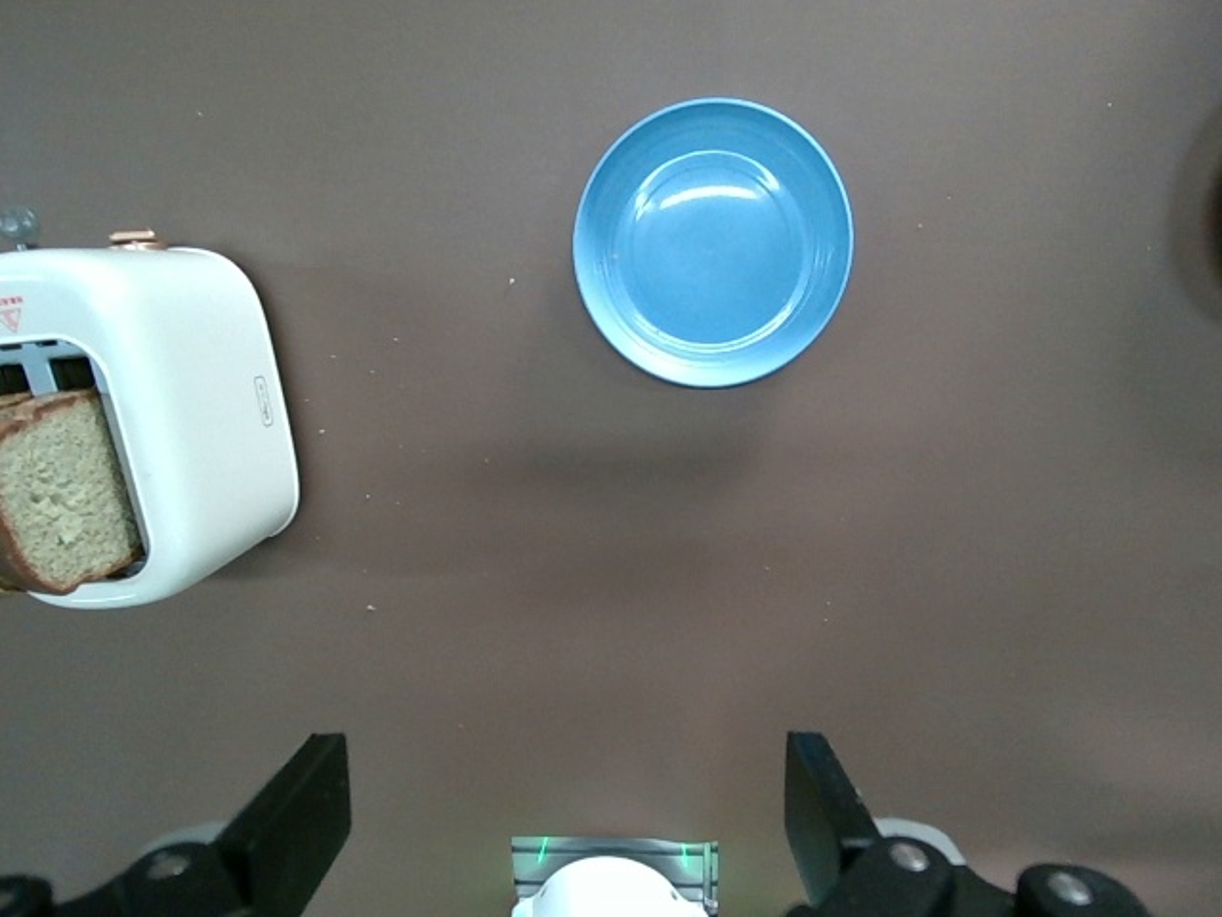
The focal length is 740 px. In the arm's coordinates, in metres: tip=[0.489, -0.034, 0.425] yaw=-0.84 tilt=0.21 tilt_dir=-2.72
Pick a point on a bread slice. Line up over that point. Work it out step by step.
Bread slice: pixel (69, 533)
Where the gripper would land: (639, 387)
Gap right in the image ≈ -0.323 m
Gap up in the image ≈ -0.044 m
Image right, in the arm's axes = (cos(yaw), sin(yaw)) = (cos(-0.84), sin(-0.84)) = (0.667, -0.745)
Image up, in the arm's axes = (-sin(yaw), cos(yaw)) = (0.745, 0.667)
Move = gap right × image right + gap up × image up = -0.323 × (0.667, -0.745) + (-0.044) × (0.745, 0.667) = (-0.248, 0.211) m
Target = tip + move = (0.489, -0.034) + (-0.248, 0.211) = (0.241, 0.177) m
Length of the move = √((-0.248)² + 0.211²) = 0.326 m
Lined up before moving (within 0.02 m)? 0.326 ≥ 0.02, so no
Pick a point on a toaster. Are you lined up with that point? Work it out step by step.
Toaster: pixel (149, 323)
Where the gripper would land: (639, 387)
Gap right in the image ≈ -0.292 m
Gap up in the image ≈ 0.070 m
Image right, in the arm's axes = (cos(yaw), sin(yaw)) = (cos(-0.84), sin(-0.84)) = (0.667, -0.745)
Image up, in the arm's axes = (-sin(yaw), cos(yaw)) = (0.745, 0.667)
Move = gap right × image right + gap up × image up = -0.292 × (0.667, -0.745) + 0.070 × (0.745, 0.667) = (-0.143, 0.264) m
Target = tip + move = (0.489, -0.034) + (-0.143, 0.264) = (0.346, 0.230) m
Length of the move = √((-0.143)² + 0.264²) = 0.300 m
Lined up (within 0.02 m)? 0.300 ≥ 0.02, so no
